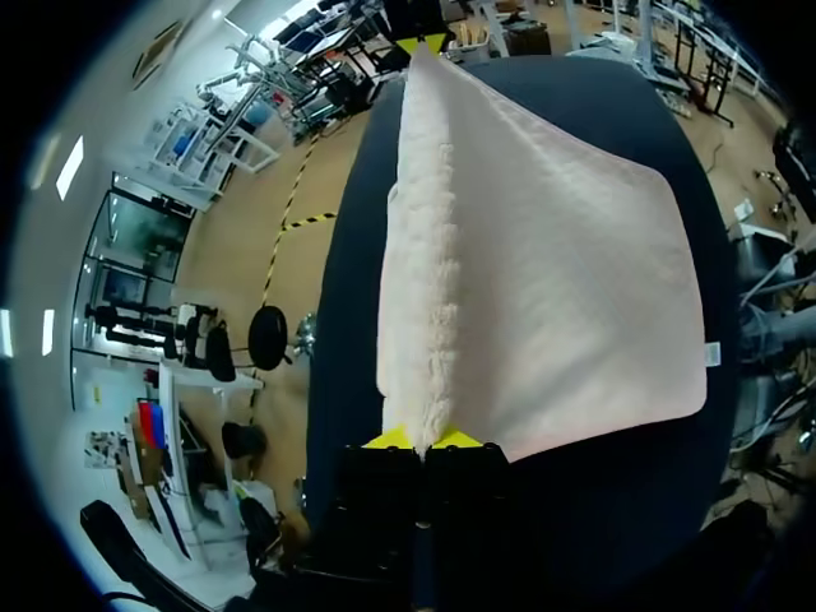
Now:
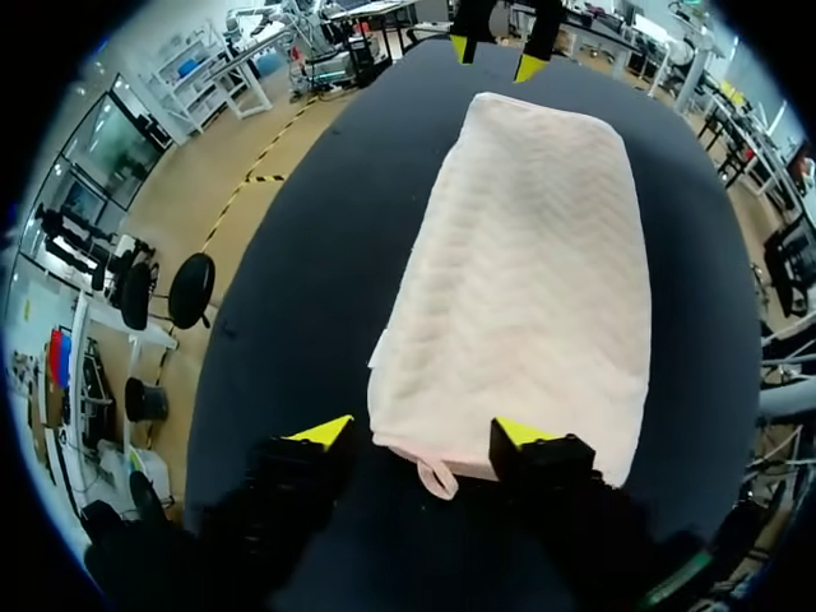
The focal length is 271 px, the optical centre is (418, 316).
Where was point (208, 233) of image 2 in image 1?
[264, 284]
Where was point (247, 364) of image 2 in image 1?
[339, 382]
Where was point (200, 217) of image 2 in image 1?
[251, 271]
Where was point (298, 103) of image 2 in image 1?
[303, 145]
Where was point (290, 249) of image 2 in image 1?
[345, 310]
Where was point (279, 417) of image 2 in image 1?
[363, 406]
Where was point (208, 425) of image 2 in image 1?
[320, 424]
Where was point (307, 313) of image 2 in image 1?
[366, 346]
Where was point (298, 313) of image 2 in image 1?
[361, 347]
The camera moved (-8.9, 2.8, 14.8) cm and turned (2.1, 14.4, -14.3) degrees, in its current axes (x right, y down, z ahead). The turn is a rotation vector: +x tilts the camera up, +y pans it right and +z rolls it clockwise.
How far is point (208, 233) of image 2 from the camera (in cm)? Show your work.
Match in image 1: (264, 284)
Lens distortion: too large to triangulate
Estimated depth ≈ 126.3 cm
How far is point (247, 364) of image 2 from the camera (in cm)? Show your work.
Match in image 1: (339, 382)
Lens distortion: too large to triangulate
Estimated depth ≈ 20.3 cm
